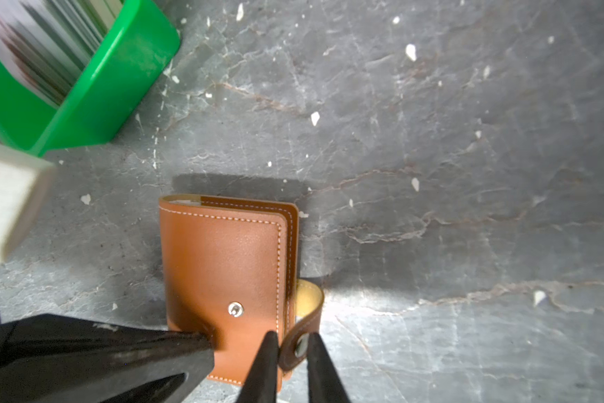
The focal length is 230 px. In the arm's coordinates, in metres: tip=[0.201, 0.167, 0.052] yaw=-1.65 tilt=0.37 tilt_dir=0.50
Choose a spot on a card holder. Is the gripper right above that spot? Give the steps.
Card holder: pixel (223, 271)
Going straight down, the gripper lands at: (292, 339)
Offset right in the picture ≈ -0.040 m
Offset up in the picture ≈ 0.017 m
Picture right, in the arm's axes = (cos(yaw), sin(yaw)) = (cos(-1.65), sin(-1.65)) = (-0.079, -0.997)
Picture up, in the arm's axes = (-sin(yaw), cos(yaw)) = (0.997, -0.079)
Move = offset right · picture right + offset up · picture up = -0.040 · (-0.079, -0.997) + 0.017 · (0.997, -0.079) = (0.020, 0.039) m
New position = tip + move = (0.201, 0.167) + (0.020, 0.039) = (0.221, 0.206) m
Distance to move = √(0.020² + 0.039²) = 0.044 m
Lined up (within 0.02 m)? 0.044 ≥ 0.02, so no
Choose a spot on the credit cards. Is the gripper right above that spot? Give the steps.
Credit cards: pixel (39, 47)
Going straight down, the gripper lands at: (292, 339)
Offset right in the picture ≈ -0.099 m
Offset up in the picture ≈ 0.110 m
Picture right, in the arm's axes = (cos(yaw), sin(yaw)) = (cos(-1.65), sin(-1.65)) = (-0.079, -0.997)
Picture up, in the arm's axes = (-sin(yaw), cos(yaw)) = (0.997, -0.079)
Move = offset right · picture right + offset up · picture up = -0.099 · (-0.079, -0.997) + 0.110 · (0.997, -0.079) = (0.117, 0.090) m
New position = tip + move = (0.201, 0.167) + (0.117, 0.090) = (0.318, 0.257) m
Distance to move = √(0.117² + 0.090²) = 0.148 m
Lined up (within 0.02 m)? 0.148 ≥ 0.02, so no
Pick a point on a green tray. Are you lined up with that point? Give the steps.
Green tray: pixel (118, 83)
Going straight down, the gripper lands at: (292, 339)
Offset right in the picture ≈ -0.086 m
Offset up in the picture ≈ 0.103 m
Picture right, in the arm's axes = (cos(yaw), sin(yaw)) = (cos(-1.65), sin(-1.65)) = (-0.079, -0.997)
Picture up, in the arm's axes = (-sin(yaw), cos(yaw)) = (0.997, -0.079)
Move = offset right · picture right + offset up · picture up = -0.086 · (-0.079, -0.997) + 0.103 · (0.997, -0.079) = (0.109, 0.078) m
New position = tip + move = (0.201, 0.167) + (0.109, 0.078) = (0.310, 0.245) m
Distance to move = √(0.109² + 0.078²) = 0.134 m
Lined up (within 0.02 m)? 0.134 ≥ 0.02, so no
